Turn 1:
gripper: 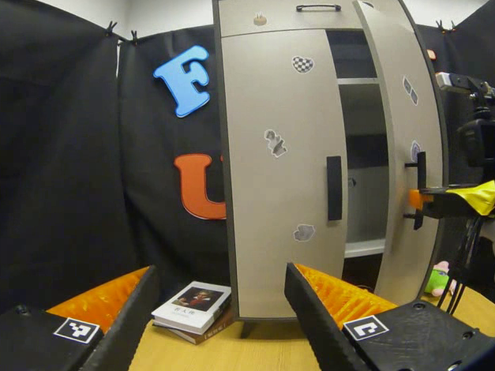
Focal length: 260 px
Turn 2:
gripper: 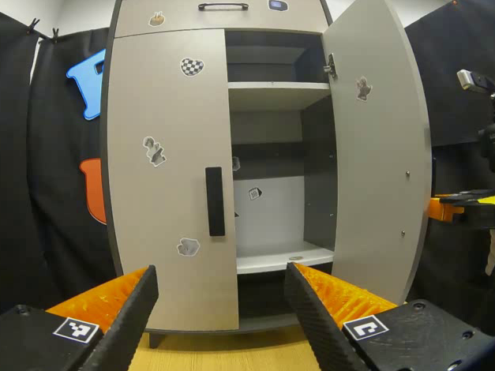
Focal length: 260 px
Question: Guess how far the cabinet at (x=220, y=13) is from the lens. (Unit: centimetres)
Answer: 42.7

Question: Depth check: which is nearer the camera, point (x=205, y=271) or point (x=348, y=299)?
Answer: point (x=348, y=299)

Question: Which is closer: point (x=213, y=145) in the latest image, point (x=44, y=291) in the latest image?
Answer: point (x=213, y=145) in the latest image

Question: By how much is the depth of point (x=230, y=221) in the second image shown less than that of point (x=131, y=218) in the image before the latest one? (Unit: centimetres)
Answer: 55.5

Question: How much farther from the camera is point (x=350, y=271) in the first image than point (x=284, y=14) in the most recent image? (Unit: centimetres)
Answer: 14.8

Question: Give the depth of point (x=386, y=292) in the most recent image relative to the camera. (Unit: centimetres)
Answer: 33.9

